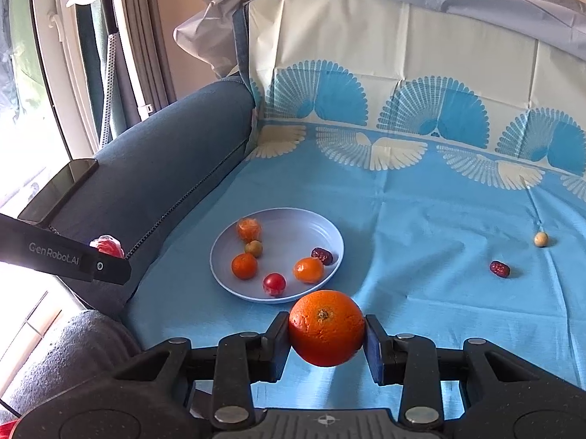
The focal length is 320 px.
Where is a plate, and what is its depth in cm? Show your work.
Location: (291, 231)
Opposite edges: (210, 255), (342, 255)
Apparent size = 342 - 210 = 132 px
True size ≈ 19.8 cm
Distance = focal length * true size / apparent size = 320 * 19.8 / 132 = 48.0 cm
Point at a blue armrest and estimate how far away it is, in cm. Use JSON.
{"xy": [161, 167], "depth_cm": 49.9}
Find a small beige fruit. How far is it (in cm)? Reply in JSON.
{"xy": [255, 247], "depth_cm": 47.5}
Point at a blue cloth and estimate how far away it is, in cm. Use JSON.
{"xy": [585, 307], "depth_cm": 37.3}
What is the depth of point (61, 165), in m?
0.91
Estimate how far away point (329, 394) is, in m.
0.32
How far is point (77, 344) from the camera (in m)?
0.29
